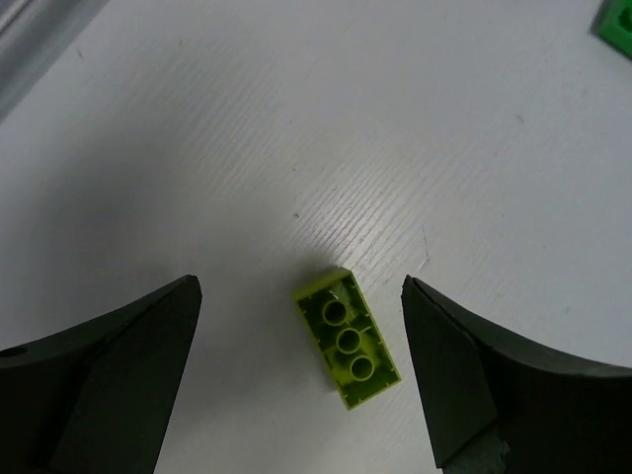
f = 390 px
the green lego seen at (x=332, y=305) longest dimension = 65 millimetres.
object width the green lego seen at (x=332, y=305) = 31 millimetres.
